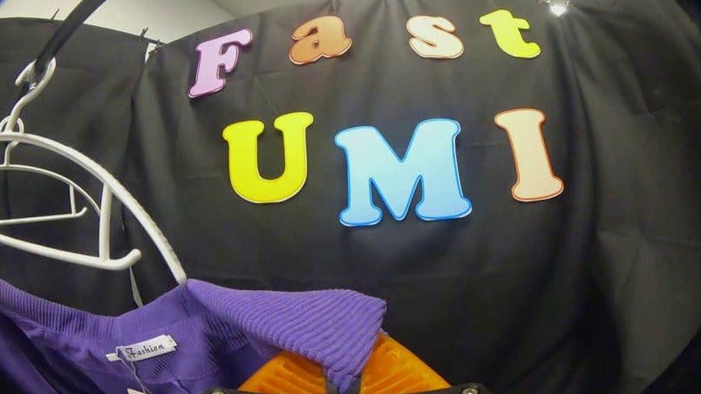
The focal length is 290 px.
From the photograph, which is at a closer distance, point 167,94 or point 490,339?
point 490,339

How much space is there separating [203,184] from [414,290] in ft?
2.706

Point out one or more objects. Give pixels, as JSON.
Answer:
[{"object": "black cloth wall", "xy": [611, 265]}]

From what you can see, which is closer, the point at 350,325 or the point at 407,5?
the point at 350,325

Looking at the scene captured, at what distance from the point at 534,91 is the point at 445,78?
12.77 inches

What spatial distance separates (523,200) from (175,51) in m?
1.670

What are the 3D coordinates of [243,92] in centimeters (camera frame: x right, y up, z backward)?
(-41.2, 45.9, -96.1)

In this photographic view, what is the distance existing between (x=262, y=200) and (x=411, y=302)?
23.26 inches

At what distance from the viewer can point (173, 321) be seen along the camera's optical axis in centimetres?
13.9

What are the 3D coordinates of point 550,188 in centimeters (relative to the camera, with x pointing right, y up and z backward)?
(62.3, 2.7, -71.0)

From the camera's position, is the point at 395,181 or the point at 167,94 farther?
the point at 167,94

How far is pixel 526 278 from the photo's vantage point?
0.711 m

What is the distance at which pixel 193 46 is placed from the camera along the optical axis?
1022 mm

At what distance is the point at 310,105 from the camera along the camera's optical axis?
0.913m

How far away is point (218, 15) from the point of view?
7.454 feet

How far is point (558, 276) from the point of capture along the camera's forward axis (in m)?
0.684

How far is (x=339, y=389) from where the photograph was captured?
77mm

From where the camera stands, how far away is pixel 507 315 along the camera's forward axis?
71.1 centimetres
